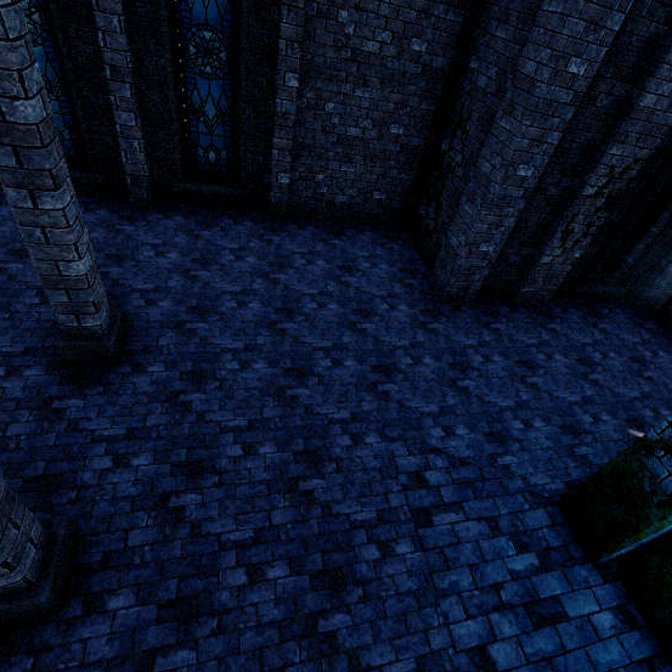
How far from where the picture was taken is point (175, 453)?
16.3ft

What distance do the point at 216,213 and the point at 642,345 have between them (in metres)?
10.4

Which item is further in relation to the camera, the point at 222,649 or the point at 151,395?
the point at 151,395

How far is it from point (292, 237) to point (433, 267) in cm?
342

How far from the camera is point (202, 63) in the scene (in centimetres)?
787

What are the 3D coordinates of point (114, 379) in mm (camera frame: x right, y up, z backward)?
(-3095, -626, -5610)

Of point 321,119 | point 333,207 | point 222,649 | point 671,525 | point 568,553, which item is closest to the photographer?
point 222,649

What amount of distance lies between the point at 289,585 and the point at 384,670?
122cm

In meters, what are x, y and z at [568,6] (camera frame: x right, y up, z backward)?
(3.12, 4.40, -5.20)

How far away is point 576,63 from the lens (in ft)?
18.2

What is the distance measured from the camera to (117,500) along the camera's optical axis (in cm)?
445

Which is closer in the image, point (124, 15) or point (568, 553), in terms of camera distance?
point (568, 553)

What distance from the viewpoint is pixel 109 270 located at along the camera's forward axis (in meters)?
7.28

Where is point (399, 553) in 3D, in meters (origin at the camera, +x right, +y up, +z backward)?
(0.76, -2.59, -4.51)

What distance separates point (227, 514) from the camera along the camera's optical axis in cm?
453

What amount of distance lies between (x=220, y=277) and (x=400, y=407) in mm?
4276

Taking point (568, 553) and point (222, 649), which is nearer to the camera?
point (222, 649)

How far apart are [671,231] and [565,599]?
811 centimetres

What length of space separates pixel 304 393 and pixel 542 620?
410cm

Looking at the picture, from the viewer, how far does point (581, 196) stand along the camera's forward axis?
7.16m

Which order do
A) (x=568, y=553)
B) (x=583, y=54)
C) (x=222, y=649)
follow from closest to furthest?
(x=222, y=649) → (x=568, y=553) → (x=583, y=54)

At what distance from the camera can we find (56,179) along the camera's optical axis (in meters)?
4.09

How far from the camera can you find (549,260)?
814 centimetres
